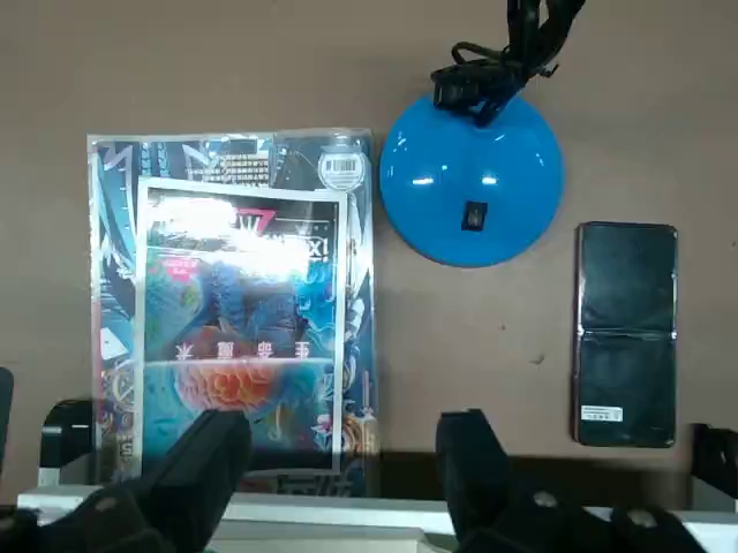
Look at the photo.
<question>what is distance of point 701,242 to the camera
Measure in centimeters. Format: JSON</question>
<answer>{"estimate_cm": 34}</answer>
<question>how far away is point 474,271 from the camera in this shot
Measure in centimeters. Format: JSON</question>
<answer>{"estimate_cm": 34}</answer>
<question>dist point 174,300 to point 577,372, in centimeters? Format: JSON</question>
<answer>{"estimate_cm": 30}</answer>
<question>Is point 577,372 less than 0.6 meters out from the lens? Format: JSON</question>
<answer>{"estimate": true}</answer>
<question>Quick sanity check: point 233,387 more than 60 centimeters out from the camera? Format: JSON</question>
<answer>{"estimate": false}</answer>
